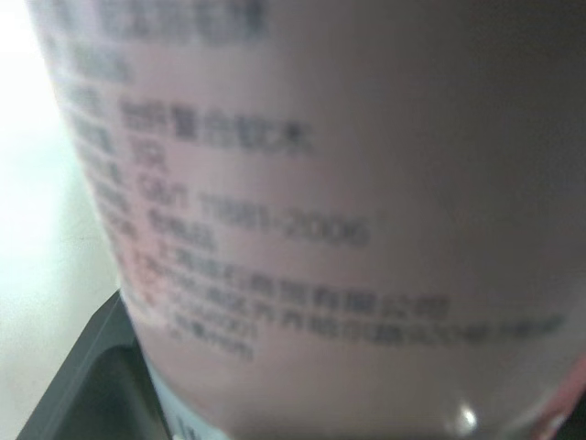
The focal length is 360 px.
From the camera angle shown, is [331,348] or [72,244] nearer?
[331,348]

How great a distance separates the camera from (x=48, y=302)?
0.419ft

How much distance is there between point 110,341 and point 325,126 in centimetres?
5.3

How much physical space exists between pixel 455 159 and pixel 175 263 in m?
0.040

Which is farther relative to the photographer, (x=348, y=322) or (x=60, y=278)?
(x=60, y=278)

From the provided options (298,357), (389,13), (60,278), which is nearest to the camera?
(389,13)

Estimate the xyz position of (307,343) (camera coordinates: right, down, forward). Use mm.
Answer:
(2, 18, 52)

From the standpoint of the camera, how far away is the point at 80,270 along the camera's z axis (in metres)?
0.128

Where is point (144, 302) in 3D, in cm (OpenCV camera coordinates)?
(-2.5, 1.5, 6.1)

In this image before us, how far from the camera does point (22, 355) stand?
0.126 meters

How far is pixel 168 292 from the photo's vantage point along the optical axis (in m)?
0.056

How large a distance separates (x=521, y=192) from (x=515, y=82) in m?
0.012

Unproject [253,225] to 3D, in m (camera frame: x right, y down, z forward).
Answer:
(-0.005, 0.001, 0.045)

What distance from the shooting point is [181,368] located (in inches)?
2.49

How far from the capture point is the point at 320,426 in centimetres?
6.2

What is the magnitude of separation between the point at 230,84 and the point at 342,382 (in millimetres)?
45

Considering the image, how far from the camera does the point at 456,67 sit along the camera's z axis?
1.40 inches

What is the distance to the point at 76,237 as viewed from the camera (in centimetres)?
13.0

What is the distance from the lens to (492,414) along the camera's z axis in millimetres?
57

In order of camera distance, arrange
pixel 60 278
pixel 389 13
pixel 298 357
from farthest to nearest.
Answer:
1. pixel 60 278
2. pixel 298 357
3. pixel 389 13

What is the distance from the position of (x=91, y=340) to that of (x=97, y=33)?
5.1 cm

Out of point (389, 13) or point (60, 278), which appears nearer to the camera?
point (389, 13)
